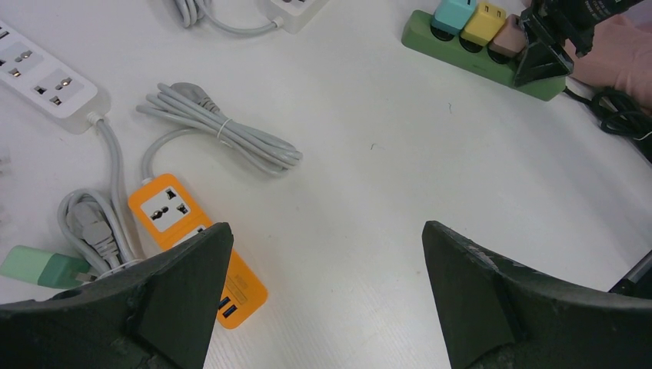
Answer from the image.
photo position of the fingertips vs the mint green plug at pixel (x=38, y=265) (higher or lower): Higher.
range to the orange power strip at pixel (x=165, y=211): 0.311 metres.
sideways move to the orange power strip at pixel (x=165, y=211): 0.153 metres left.
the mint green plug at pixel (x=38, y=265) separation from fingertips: 0.267 metres.
